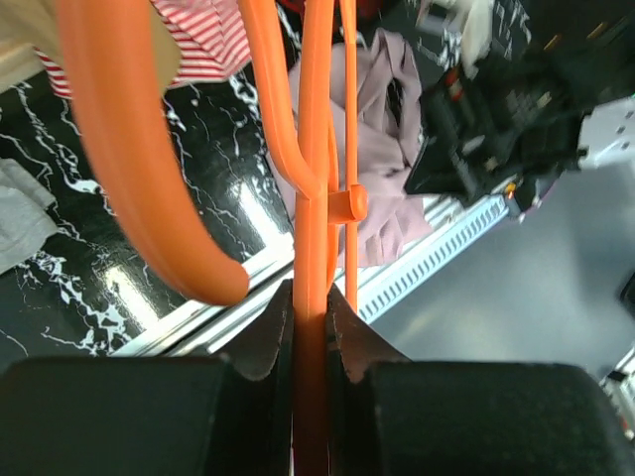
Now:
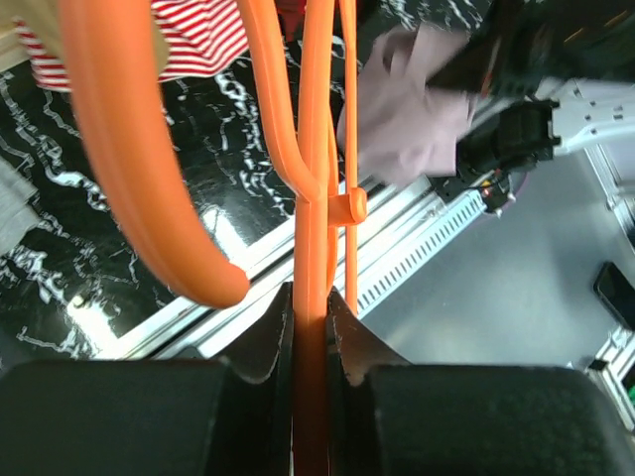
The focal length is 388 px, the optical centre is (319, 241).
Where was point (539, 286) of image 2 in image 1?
[560, 293]
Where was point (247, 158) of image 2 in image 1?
[259, 163]
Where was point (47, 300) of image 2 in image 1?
[67, 302]
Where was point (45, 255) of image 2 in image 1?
[64, 260]
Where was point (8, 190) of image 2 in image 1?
[29, 199]
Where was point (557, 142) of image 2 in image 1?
[583, 153]
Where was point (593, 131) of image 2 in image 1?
[626, 145]
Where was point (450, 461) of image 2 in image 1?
on the gripper
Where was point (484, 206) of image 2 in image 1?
[506, 212]
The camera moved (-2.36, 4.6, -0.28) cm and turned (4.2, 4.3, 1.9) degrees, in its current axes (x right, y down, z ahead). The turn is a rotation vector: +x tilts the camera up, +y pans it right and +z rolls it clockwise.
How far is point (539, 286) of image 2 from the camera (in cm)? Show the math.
In image 1: (560, 293)
Lens distortion: small
Without the rotation = (560, 293) rotated by (-4.2, -4.3, -1.9) degrees = (526, 312)
Disparity in y = 312 - 286 = 26 px
Pixels from centre = 312 - 241 = 71 px
Depth = (focal length × move down - pixels from centre × move ahead) / disparity = (388 × 4.6 - 71 × (-0.28)) / 26 = (1784.8 - (-19.88)) / 26 = 1804.68 / 26 = 69.4 cm
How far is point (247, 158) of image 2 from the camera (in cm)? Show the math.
In image 1: (259, 163)
Lens distortion: small
Without the rotation = (259, 163) rotated by (-4.2, -4.3, -1.9) degrees = (228, 194)
Disparity in y = 194 - 158 = 36 px
Pixels from centre = 194 - 241 = -47 px
Depth = (focal length × move down - pixels from centre × move ahead) / disparity = (388 × 4.6 - (-47) × (-0.28)) / 36 = (1784.8 - 13.16) / 36 = 1771.64 / 36 = 49.2 cm
